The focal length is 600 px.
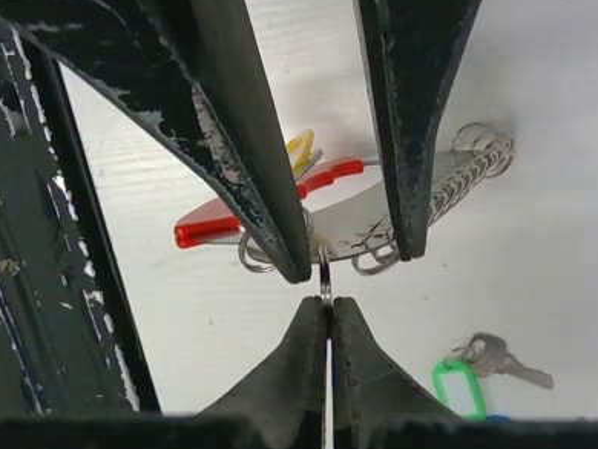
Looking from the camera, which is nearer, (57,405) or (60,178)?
(60,178)

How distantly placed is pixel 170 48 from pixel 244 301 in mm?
255

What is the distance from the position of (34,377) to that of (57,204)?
0.376ft

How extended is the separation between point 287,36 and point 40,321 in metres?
0.21

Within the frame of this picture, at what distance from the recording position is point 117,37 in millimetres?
70

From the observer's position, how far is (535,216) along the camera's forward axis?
276 mm

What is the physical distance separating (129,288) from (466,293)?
7.03 inches

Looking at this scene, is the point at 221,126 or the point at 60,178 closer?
the point at 221,126

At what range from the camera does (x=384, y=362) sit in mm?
98

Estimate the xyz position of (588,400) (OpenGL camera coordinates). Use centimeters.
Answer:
(15.6, -9.5, -30.9)

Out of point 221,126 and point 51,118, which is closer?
point 221,126

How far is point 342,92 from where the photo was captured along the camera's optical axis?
270mm

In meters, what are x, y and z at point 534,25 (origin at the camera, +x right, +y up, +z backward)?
(0.099, 0.083, -0.246)

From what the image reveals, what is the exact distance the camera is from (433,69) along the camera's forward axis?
0.08 meters

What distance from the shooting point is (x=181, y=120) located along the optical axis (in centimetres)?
8.3

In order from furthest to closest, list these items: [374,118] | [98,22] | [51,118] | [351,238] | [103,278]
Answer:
[103,278] → [51,118] → [351,238] → [374,118] → [98,22]

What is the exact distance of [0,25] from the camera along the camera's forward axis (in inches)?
11.10

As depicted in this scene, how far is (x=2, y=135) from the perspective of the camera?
0.995 ft

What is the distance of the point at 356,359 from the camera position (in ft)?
0.33

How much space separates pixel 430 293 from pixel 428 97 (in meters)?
0.23

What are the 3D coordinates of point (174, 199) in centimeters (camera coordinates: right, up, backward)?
(-6.2, 1.2, -30.4)

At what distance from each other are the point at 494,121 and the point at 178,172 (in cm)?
15.1

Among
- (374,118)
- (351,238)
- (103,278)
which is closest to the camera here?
(374,118)
